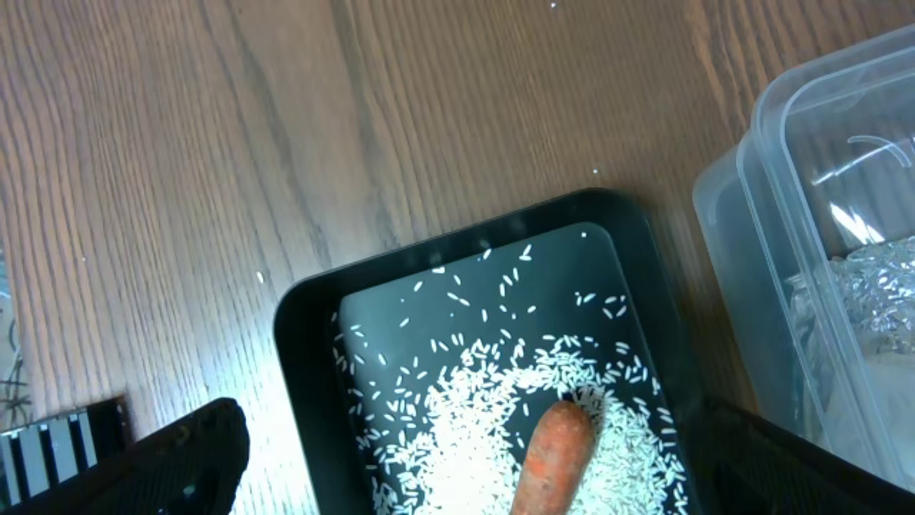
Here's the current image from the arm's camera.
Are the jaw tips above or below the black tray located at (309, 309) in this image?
Below
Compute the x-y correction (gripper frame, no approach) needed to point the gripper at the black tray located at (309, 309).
8.1 cm to the left / 6.3 cm down
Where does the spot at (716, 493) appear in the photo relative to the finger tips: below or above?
Below
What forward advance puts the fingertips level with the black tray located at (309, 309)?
Approx. 14.2 cm
